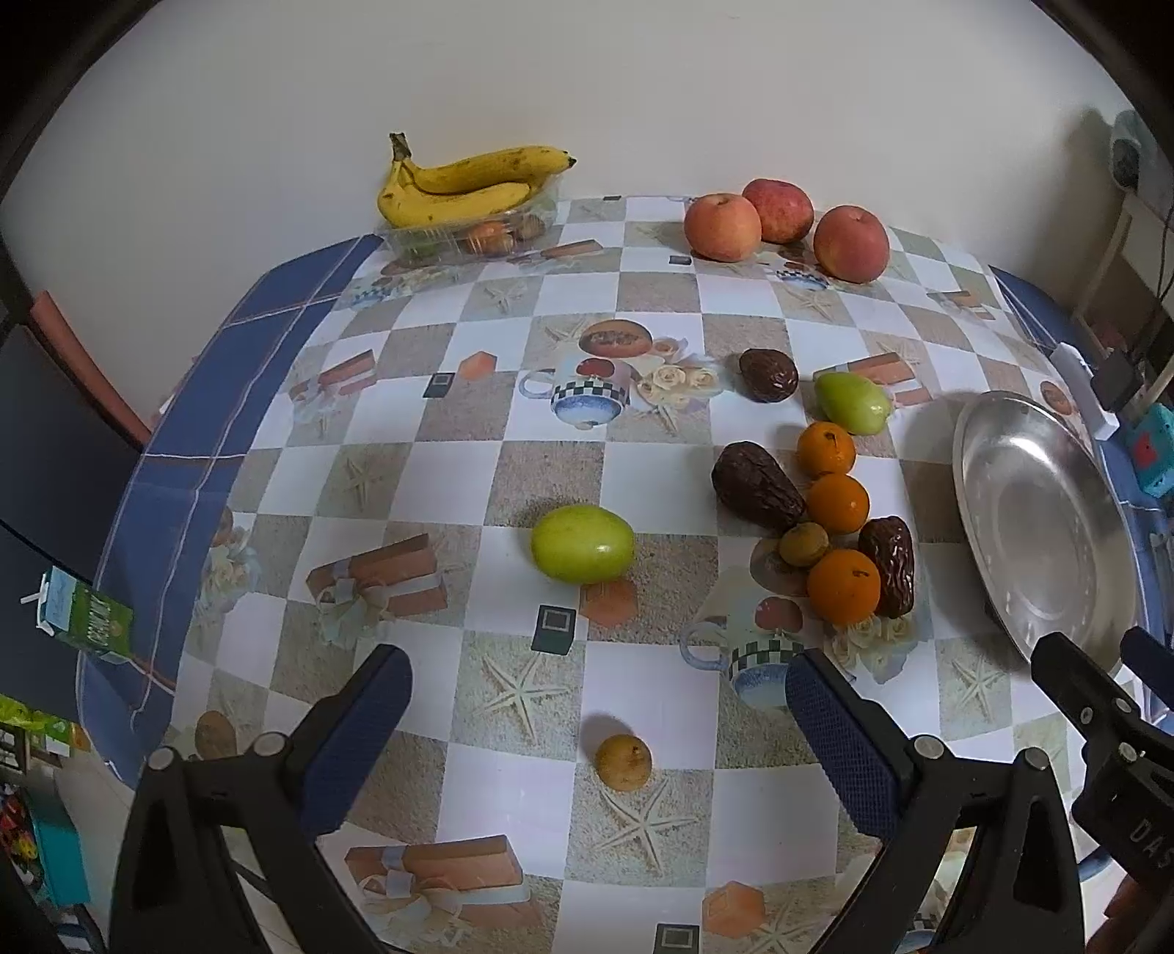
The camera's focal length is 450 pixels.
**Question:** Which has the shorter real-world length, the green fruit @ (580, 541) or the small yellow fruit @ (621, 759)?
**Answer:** the small yellow fruit

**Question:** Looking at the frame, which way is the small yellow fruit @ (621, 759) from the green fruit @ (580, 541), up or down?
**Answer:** down

